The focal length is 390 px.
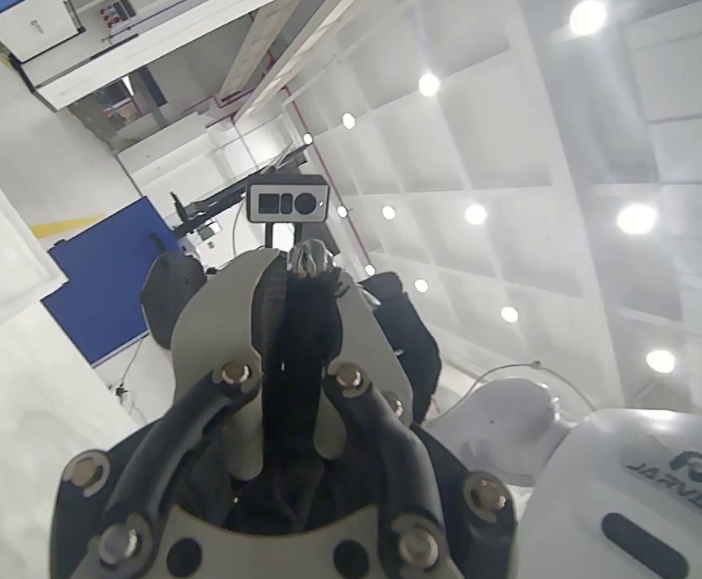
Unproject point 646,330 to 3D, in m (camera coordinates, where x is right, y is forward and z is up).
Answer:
(2.670, 3.984, -0.372)

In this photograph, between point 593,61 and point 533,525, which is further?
point 593,61

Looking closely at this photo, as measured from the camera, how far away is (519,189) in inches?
168.26

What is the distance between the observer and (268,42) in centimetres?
604.3

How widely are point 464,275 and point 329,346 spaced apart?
5.789 m

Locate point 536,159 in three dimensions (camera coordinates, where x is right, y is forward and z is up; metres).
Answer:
(1.711, 3.957, 1.216)

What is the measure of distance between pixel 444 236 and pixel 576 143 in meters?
2.177

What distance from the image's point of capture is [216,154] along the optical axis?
255.79 inches

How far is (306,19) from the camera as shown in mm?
5523

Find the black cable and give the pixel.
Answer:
[295,335]

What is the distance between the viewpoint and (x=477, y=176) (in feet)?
15.249

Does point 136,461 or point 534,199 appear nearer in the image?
point 136,461

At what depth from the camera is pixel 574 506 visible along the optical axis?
1.303ft

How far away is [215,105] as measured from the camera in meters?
6.481

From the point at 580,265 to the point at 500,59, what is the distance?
6.790 feet

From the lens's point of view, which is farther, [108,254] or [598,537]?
[108,254]

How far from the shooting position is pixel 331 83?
5.973m

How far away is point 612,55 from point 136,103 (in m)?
6.436
